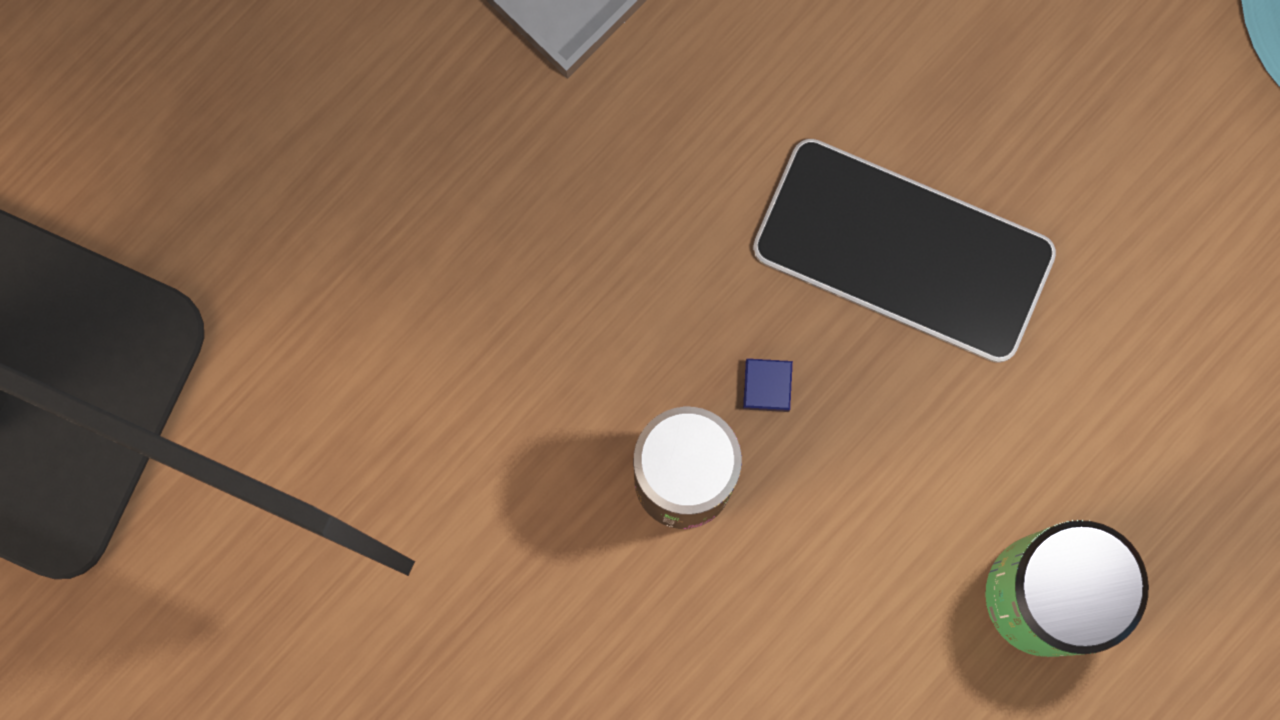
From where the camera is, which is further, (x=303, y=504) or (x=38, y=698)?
(x=38, y=698)

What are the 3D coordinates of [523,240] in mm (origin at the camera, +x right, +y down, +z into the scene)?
(-64, -65, 1448)

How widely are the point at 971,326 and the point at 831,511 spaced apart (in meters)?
0.126

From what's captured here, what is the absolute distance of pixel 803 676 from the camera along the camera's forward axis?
55.86 inches

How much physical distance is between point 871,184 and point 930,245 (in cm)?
4.6

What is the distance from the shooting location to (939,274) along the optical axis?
143.7 centimetres

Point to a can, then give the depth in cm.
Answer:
(686, 467), 129.8 cm

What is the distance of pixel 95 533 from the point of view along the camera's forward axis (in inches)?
55.85

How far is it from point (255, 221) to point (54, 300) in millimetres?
116

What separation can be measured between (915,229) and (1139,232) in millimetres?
124

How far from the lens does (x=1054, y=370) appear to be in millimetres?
1439

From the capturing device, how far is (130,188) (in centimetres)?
145.2

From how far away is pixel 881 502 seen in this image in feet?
4.693

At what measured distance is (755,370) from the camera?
4.679 feet

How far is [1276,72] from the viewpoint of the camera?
144.0cm

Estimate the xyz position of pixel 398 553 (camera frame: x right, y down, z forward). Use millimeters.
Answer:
(-109, 87, 1195)
